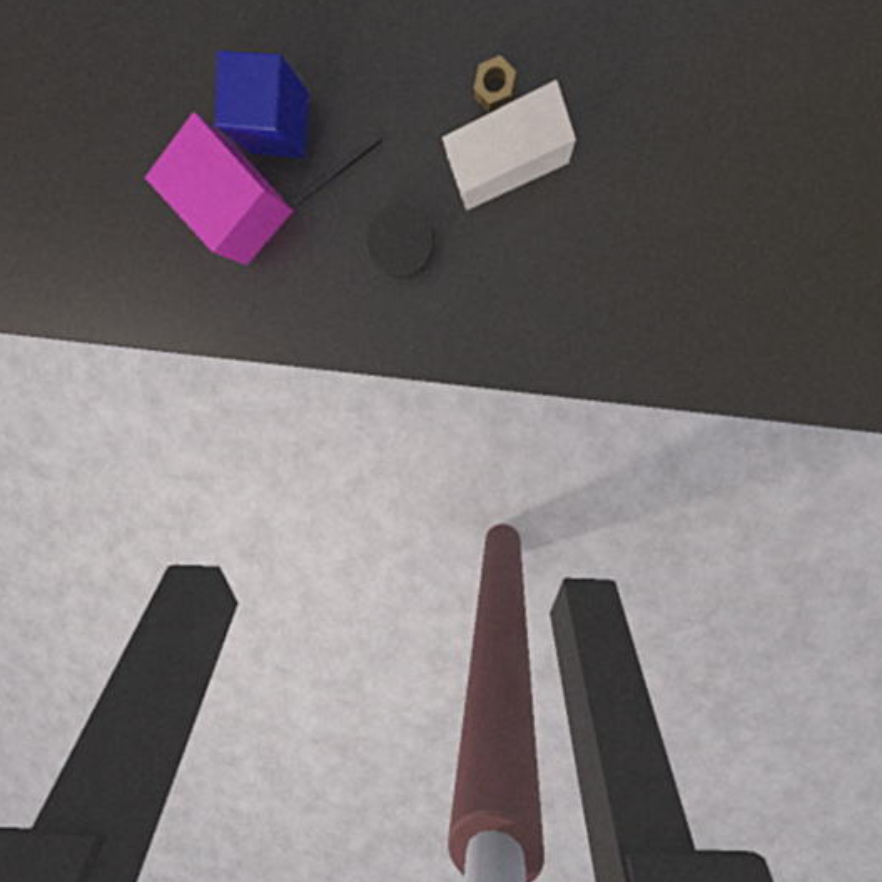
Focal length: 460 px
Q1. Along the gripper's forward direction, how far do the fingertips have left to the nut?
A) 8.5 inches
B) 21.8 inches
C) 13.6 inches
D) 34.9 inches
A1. C)

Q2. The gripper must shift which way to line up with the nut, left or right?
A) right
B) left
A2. A)

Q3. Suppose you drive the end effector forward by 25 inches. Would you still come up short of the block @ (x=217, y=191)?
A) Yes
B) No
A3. B)

